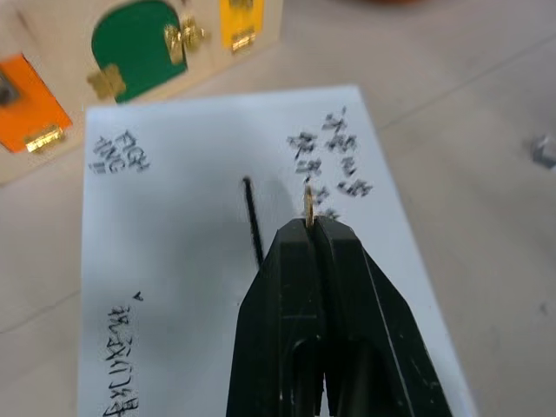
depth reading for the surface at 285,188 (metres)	0.13
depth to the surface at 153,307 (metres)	0.11
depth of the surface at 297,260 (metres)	0.07
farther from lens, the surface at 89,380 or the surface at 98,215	surface at 98,215
